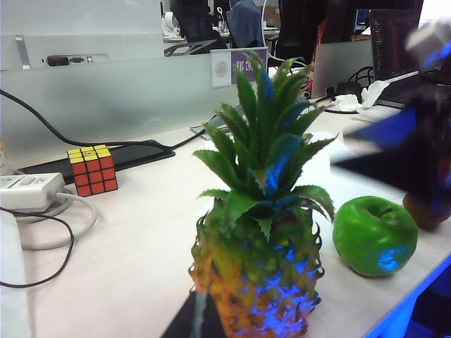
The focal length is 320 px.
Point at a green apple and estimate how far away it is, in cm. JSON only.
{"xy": [375, 235], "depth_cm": 30.0}
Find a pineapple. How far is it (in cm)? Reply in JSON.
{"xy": [256, 249], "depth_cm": 20.3}
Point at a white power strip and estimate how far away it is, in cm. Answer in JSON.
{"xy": [24, 193], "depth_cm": 41.1}
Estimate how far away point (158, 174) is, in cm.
54.9
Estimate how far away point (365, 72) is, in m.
1.11
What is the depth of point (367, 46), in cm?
109.3
